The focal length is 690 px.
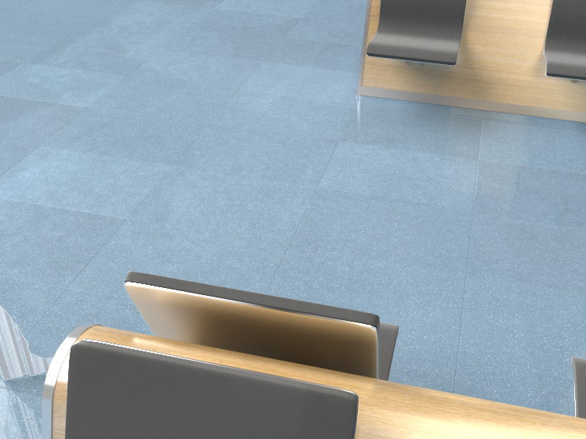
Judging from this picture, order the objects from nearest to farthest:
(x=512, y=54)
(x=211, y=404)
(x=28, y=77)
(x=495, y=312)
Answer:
1. (x=211, y=404)
2. (x=495, y=312)
3. (x=512, y=54)
4. (x=28, y=77)

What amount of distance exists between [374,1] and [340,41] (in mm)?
940

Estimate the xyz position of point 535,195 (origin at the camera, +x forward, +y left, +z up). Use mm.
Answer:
(3267, -1161, 116)

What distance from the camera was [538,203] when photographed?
10.5ft

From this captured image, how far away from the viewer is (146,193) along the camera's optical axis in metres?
3.27

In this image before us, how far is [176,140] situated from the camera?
146 inches

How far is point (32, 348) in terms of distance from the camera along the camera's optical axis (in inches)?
96.1

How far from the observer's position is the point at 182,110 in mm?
4019

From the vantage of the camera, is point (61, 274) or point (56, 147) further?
point (56, 147)

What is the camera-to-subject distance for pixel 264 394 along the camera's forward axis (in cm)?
112

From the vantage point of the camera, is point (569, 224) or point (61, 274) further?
point (569, 224)

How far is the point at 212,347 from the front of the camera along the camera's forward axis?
136 centimetres

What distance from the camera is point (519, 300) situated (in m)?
2.63

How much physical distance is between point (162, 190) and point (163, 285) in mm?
2024

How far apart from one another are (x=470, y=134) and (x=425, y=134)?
0.25 metres

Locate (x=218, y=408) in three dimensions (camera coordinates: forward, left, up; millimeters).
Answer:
(1140, 120, -305)

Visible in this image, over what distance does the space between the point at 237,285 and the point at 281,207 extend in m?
0.57

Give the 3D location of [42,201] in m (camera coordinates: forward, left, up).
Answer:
(3.21, 1.13, 0.08)

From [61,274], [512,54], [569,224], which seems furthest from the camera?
[512,54]

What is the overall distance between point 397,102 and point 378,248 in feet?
4.91

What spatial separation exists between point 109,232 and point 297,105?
1536 millimetres

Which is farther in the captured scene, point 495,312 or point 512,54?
point 512,54

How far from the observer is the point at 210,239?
2970mm
